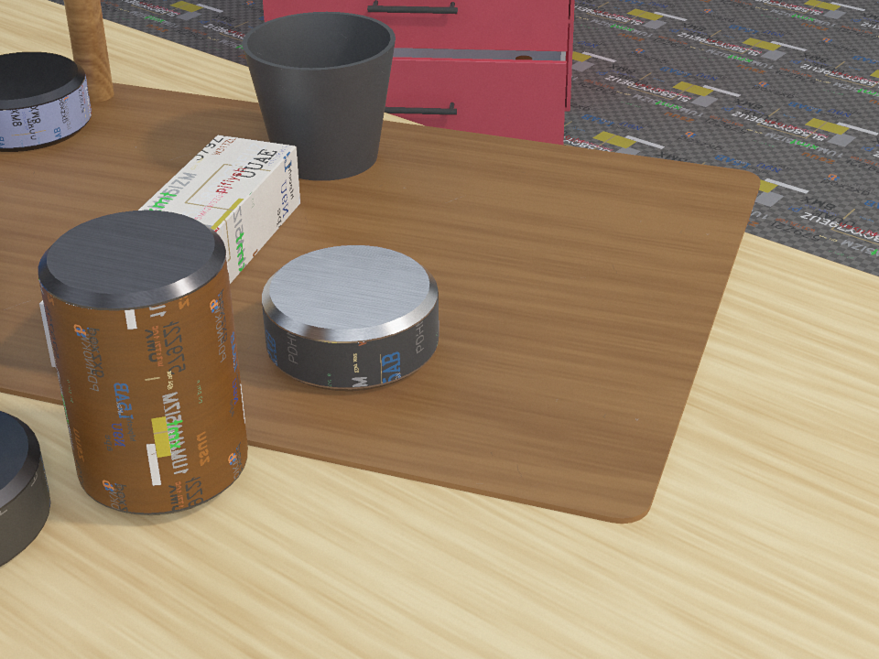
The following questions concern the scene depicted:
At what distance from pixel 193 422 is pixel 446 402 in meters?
0.135

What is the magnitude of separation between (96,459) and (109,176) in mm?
318

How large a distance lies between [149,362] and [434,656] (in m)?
0.157

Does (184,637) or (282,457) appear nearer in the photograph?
(184,637)

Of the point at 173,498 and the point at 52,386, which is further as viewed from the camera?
the point at 52,386

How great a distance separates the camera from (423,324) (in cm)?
66.9

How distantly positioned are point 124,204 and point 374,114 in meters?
0.155

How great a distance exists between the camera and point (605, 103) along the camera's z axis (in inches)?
103.87

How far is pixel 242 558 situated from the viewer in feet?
1.904

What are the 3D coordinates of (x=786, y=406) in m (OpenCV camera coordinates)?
(0.161, 0.036, 0.662)

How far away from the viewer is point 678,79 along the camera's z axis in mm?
2728

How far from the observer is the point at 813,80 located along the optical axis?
2.717 m

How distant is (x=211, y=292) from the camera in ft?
1.830

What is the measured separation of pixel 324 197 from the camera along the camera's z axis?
83.4 centimetres

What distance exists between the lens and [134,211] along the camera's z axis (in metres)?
0.592

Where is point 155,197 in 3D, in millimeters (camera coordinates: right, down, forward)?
(-151, -70, 756)

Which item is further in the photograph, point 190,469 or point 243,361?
point 243,361

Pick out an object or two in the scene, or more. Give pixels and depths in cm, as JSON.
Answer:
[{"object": "can", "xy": [351, 318], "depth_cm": 66.0}]
